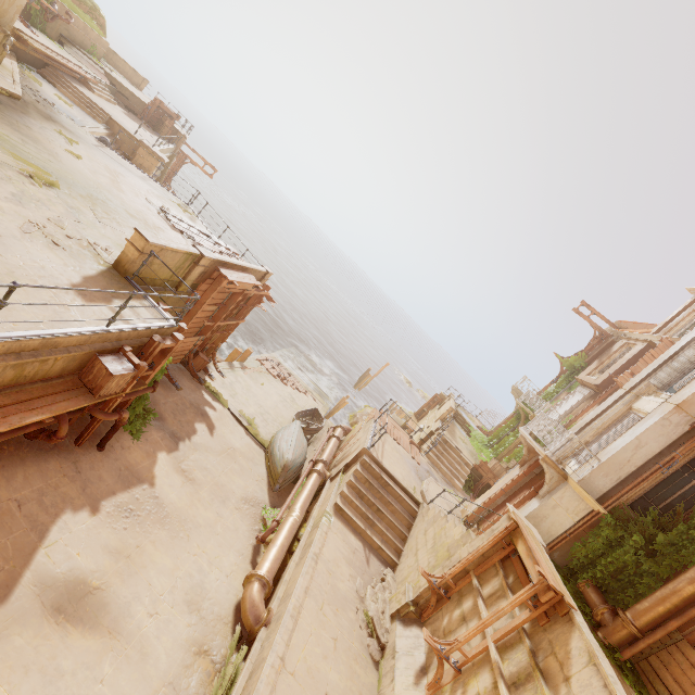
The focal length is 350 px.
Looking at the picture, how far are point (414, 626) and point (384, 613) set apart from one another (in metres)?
0.85

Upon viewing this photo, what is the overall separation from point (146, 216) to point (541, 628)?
16627 mm

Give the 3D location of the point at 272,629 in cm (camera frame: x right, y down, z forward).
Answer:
(-160, 599, 739)

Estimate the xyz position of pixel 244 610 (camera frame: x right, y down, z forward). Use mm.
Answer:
(-2294, 5888, 7770)

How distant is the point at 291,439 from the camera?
15.1 m

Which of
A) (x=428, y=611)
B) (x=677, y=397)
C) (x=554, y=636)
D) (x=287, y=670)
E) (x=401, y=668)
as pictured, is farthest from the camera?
(x=677, y=397)

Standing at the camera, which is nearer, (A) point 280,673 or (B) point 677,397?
(A) point 280,673

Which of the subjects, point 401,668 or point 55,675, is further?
point 401,668

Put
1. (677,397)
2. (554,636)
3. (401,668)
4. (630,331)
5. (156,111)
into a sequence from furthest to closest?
1. (156,111)
2. (630,331)
3. (677,397)
4. (401,668)
5. (554,636)

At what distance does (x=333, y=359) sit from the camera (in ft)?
160

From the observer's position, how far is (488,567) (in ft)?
27.6

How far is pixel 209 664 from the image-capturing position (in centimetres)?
673

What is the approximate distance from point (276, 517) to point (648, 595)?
10254 mm

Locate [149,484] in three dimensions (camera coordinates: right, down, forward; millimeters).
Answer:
(-5026, 3484, 8812)

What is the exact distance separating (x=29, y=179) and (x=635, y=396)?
802 inches

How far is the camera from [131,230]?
11289 millimetres

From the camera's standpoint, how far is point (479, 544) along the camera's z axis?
28.7ft

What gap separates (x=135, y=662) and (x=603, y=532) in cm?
1261

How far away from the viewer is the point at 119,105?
24.6m

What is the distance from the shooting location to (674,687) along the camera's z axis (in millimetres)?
8156

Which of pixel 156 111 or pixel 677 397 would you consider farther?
pixel 156 111

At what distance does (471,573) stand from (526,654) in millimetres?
2326

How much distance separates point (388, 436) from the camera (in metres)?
16.8
